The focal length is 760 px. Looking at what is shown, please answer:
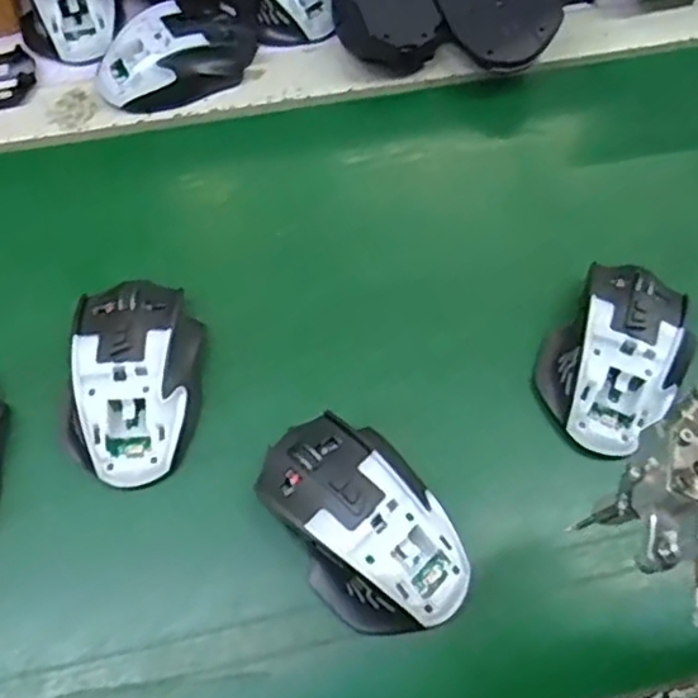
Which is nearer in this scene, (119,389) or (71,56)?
(119,389)

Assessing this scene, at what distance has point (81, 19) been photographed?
0.53 metres

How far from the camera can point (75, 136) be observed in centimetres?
51.2

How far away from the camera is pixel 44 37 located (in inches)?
20.67

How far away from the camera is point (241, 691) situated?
37.5 cm

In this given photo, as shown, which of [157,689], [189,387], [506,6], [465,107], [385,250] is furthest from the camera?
[385,250]

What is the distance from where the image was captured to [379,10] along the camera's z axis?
20.47 inches

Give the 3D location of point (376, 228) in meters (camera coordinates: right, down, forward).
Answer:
(0.026, -0.114, 0.709)

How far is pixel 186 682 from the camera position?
1.218ft

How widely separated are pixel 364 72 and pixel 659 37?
0.23 metres

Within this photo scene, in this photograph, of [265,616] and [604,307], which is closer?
[265,616]

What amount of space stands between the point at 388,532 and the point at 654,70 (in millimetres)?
451

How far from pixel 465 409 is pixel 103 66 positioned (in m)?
0.45

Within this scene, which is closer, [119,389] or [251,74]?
[119,389]

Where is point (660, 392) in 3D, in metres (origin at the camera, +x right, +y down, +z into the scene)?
(0.167, 0.022, 0.418)

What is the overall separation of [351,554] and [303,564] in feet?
0.14

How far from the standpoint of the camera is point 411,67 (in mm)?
537

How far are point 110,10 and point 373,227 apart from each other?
29.7 cm

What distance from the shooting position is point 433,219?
0.68 m

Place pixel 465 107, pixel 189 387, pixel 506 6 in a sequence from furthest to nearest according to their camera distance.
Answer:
pixel 465 107 → pixel 506 6 → pixel 189 387

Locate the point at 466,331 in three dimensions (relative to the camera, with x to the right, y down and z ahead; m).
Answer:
(0.110, -0.018, 0.716)

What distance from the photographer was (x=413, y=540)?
14.88 inches

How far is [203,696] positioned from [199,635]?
26 mm
